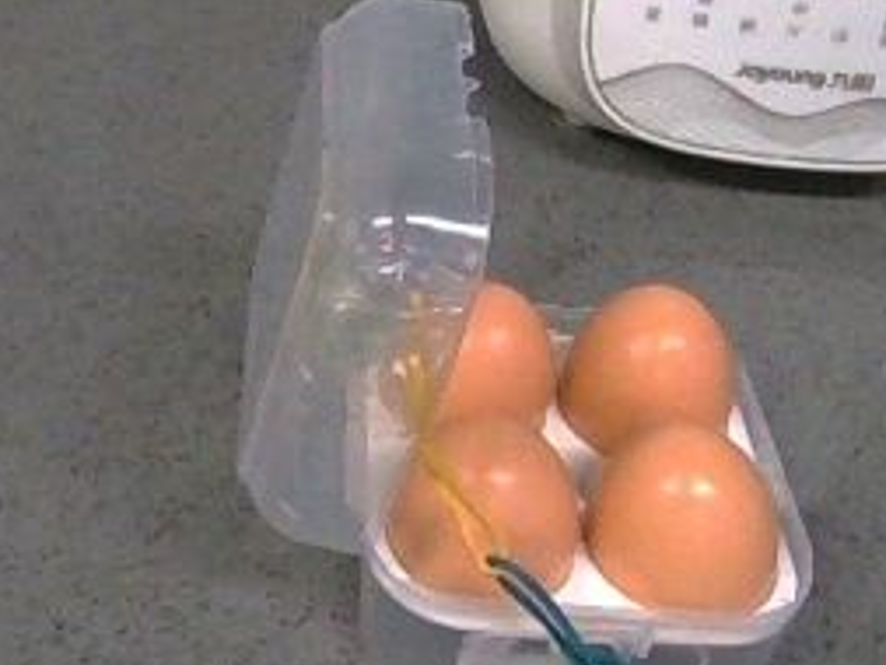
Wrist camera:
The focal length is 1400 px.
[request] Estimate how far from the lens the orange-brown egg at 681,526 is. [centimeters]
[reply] 28.8 centimeters
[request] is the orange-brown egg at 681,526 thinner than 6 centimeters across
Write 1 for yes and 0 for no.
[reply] 1
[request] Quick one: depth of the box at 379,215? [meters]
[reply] 0.237 meters
